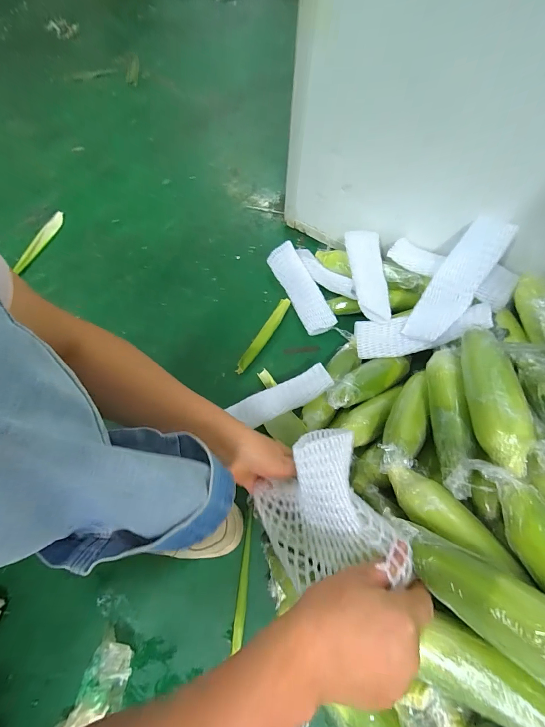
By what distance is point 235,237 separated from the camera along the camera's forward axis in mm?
780

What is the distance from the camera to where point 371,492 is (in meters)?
0.409

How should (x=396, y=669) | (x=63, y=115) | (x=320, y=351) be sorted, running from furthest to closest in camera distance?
(x=63, y=115) → (x=320, y=351) → (x=396, y=669)

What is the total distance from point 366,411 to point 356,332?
0.489 feet

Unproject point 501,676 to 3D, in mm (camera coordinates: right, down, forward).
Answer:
(180, 246, 246)

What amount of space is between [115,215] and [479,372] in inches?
34.88

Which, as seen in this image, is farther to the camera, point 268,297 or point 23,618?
point 268,297

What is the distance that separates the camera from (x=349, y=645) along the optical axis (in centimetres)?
22.5

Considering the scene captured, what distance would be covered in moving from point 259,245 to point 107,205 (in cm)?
43.3

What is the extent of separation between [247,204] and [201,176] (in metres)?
0.254

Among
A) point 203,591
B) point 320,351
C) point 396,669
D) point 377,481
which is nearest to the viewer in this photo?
point 396,669

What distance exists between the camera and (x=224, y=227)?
31.31 inches

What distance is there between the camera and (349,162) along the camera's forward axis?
0.567m

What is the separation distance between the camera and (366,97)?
454 mm

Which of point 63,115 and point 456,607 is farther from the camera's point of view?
point 63,115

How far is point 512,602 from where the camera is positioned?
0.242 metres

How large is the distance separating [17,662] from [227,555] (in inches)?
12.54

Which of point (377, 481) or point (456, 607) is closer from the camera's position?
point (456, 607)

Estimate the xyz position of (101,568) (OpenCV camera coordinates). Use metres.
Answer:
(-0.261, 0.314, 0.480)

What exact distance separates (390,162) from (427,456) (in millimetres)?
488

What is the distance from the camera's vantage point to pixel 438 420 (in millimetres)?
402

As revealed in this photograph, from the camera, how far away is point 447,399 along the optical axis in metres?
0.410

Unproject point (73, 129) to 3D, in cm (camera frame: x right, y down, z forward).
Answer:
(-63.5, -74.8, 100.4)
